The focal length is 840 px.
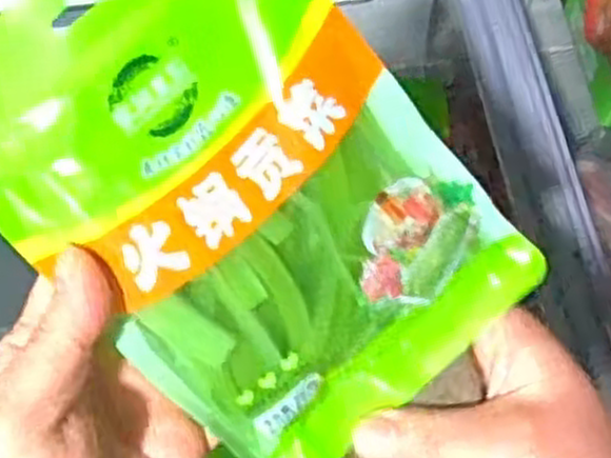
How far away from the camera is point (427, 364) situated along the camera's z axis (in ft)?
1.057

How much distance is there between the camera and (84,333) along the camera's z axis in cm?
27.2

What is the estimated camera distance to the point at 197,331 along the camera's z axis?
0.297m

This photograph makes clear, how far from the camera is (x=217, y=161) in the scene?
11.29 inches

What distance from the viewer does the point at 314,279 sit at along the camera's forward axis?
301mm

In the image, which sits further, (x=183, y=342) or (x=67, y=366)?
(x=183, y=342)

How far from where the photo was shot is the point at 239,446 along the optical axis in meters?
0.312

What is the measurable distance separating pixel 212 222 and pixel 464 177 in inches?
3.87

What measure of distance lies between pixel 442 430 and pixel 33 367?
14.4 centimetres

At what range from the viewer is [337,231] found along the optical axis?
0.300 metres

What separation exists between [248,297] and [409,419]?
0.075 meters

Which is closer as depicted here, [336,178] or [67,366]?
[67,366]

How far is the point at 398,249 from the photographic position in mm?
306

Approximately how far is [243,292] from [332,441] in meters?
0.069

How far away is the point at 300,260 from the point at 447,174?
0.216ft

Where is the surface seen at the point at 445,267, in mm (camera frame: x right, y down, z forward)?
(52, 14, 315)

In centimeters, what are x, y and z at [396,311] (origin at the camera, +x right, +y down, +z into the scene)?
(3.3, 2.9, 30.7)

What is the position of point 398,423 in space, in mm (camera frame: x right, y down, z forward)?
(34, 70, 312)

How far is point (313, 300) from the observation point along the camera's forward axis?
0.302 m

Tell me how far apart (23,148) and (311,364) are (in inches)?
4.90

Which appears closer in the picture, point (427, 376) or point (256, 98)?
point (256, 98)
